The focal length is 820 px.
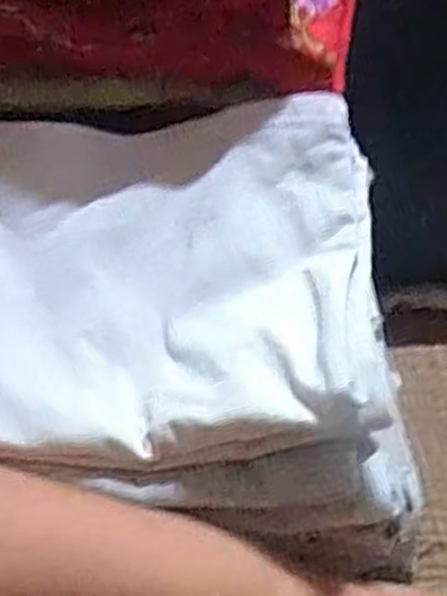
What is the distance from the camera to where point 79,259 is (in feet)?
1.288

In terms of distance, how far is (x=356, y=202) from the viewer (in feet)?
1.257

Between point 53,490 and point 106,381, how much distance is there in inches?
2.28

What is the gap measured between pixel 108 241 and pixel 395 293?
218mm

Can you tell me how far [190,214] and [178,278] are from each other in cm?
3.5

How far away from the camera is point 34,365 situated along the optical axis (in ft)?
1.152

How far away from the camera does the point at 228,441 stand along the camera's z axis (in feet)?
1.070

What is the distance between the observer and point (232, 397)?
324 millimetres

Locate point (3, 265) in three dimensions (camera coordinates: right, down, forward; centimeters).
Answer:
(-10.7, -1.6, 38.9)

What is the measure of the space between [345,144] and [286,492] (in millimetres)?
165

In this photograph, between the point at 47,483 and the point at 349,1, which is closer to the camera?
the point at 47,483

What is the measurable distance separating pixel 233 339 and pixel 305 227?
0.224 feet

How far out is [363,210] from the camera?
386 mm

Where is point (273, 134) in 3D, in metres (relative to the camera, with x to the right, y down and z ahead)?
(0.023, -0.079, 0.399)

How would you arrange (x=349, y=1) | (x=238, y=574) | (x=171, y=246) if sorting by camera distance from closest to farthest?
(x=238, y=574), (x=171, y=246), (x=349, y=1)

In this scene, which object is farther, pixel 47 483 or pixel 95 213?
pixel 95 213

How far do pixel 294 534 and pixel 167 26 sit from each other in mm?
245

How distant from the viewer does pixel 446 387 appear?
509mm

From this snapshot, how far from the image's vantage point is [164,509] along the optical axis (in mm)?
330

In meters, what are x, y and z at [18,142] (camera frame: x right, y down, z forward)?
(-0.107, -0.081, 0.416)

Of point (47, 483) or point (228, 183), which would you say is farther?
point (228, 183)

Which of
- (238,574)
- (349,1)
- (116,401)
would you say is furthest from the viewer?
(349,1)

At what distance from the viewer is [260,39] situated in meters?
0.408
